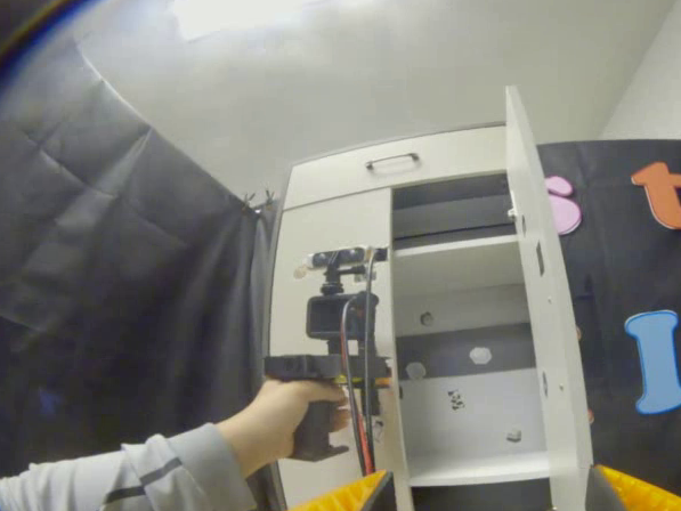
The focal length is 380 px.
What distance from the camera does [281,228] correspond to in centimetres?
76.7

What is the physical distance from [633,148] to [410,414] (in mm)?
1137

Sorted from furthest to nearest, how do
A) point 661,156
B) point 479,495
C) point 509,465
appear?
1. point 661,156
2. point 479,495
3. point 509,465

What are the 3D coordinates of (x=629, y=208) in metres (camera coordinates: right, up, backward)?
(0.765, 0.192, -0.775)

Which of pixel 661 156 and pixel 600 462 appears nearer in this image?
pixel 600 462

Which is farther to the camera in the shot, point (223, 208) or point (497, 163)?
point (223, 208)

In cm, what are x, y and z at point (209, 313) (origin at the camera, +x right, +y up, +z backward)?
(-38.3, -15.8, -98.8)

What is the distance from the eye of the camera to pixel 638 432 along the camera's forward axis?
0.54 metres

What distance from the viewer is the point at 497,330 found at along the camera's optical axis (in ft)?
2.52

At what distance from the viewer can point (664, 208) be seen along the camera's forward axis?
715 mm

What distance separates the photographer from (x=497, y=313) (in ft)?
2.56

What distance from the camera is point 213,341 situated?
962mm

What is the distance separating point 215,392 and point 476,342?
0.70 meters

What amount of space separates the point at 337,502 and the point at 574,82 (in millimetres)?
2256

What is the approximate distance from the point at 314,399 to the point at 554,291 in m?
0.25

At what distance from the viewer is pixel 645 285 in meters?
0.67

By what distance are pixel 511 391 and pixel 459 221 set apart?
472 mm

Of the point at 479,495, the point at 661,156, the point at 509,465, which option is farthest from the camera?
the point at 661,156

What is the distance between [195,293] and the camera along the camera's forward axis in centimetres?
97.3

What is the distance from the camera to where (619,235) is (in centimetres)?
75.7

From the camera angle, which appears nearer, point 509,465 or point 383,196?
point 509,465

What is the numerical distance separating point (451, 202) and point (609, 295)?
1.570ft

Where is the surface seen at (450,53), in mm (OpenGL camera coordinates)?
(407, 1195, -1562)
